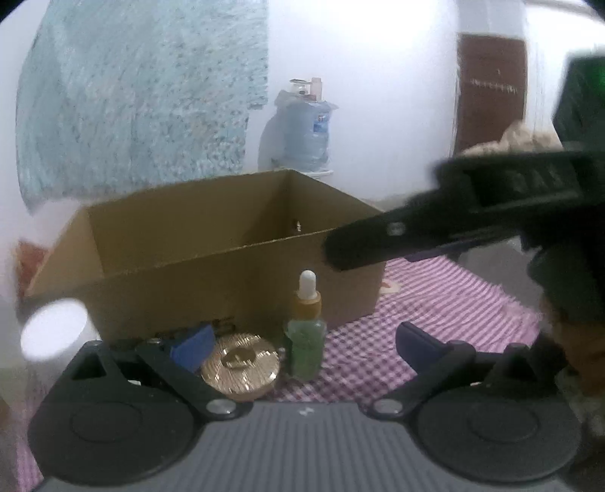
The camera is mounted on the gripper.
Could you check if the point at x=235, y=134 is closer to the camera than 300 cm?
yes
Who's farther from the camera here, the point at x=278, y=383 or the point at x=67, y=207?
the point at x=67, y=207
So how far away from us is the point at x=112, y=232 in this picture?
33.5 cm
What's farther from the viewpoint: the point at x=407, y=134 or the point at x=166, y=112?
the point at x=407, y=134
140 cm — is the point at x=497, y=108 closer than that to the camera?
no
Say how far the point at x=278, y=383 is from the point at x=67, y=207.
145.6 cm
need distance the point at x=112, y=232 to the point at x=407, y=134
242.8 cm
